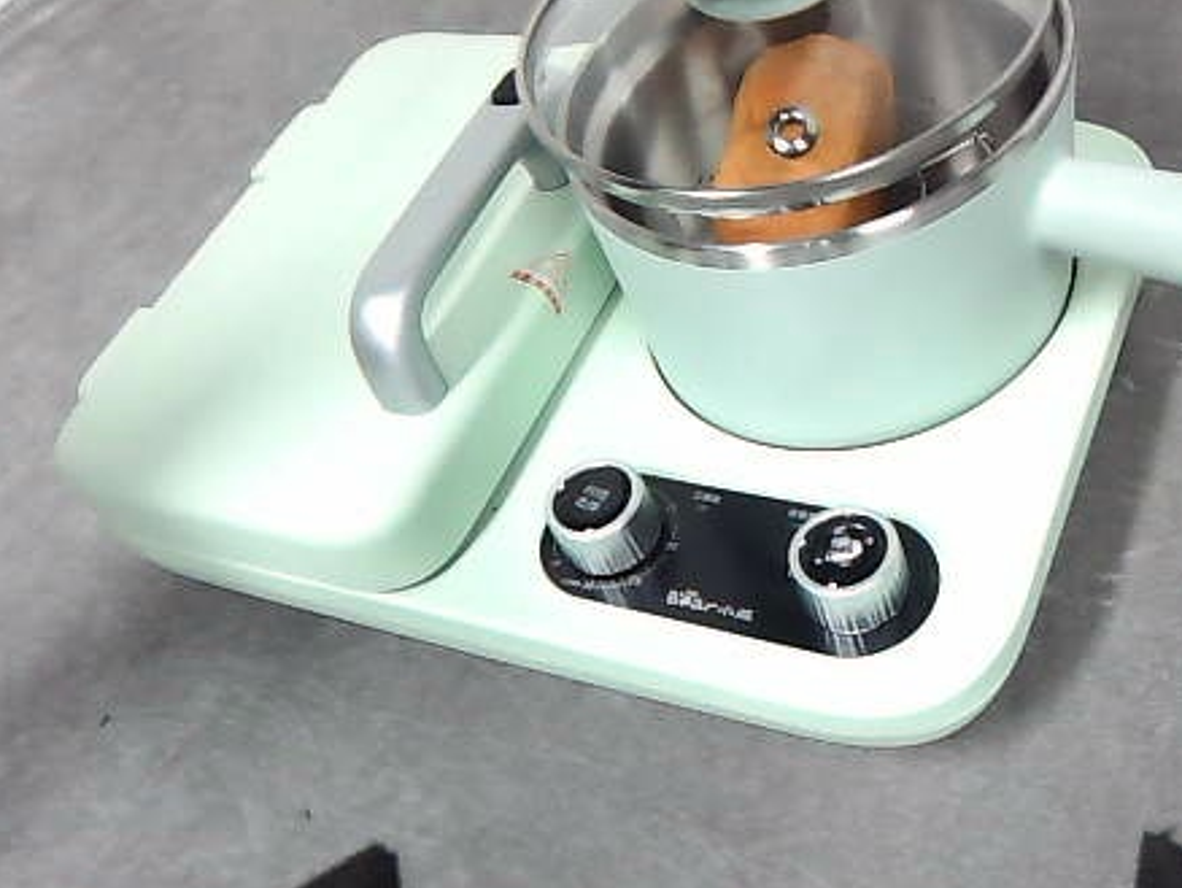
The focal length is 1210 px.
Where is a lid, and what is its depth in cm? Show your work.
Position in the image: (632, 66)
Edge pixels: (524, 94), (1043, 94)
Size in the image = 1043 - 524 = 519 px
Physical size ~ 15.5 cm
Distance = focal length * physical size / size in the image = 1210 * 15.5 / 519 = 36.1 cm
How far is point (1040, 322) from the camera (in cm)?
38.9
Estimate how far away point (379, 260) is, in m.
0.39
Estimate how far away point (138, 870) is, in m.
0.44
